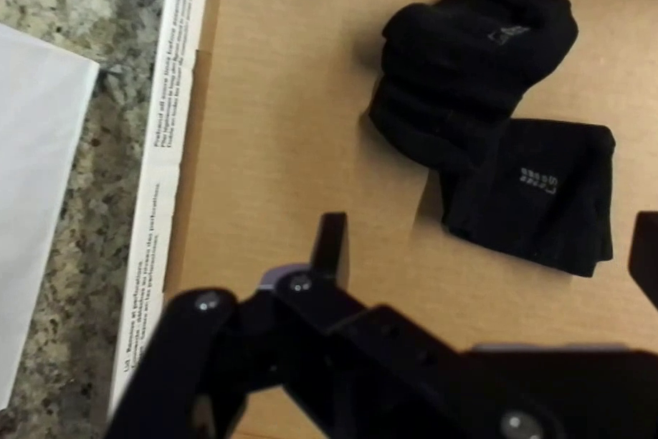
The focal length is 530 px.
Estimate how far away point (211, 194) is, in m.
0.328
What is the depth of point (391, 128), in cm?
31.0
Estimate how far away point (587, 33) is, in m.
0.314
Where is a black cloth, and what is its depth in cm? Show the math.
Location: (527, 208)
Edges: (442, 195), (610, 199)
Size in pixels = √((610 - 442)² + (199 - 195)²) = 168 px
Physical size ≈ 9.8 cm
Depth = focal length · physical size / size in pixels = 530 · 9.8 / 168 = 30.9 cm
